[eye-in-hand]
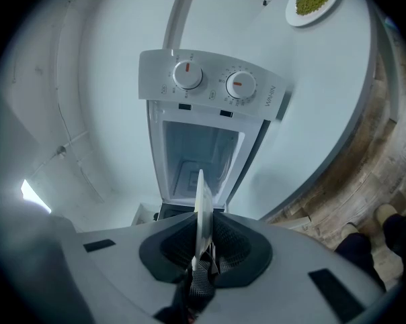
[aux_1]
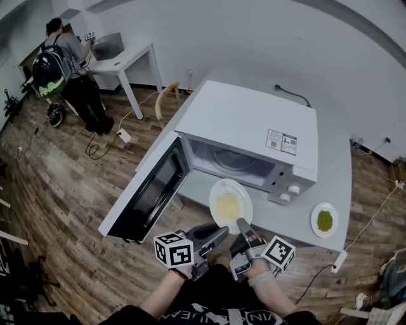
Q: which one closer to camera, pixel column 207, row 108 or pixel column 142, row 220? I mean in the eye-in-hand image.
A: Pixel column 207, row 108 is closer.
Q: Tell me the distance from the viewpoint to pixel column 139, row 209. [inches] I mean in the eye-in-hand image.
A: Pixel column 139, row 209 sits about 84.1 inches away.
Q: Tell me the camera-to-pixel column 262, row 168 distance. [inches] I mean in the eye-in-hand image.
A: Estimated at 8.0 inches.
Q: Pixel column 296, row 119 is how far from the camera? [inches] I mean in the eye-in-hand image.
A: Its depth is about 4.8 inches.
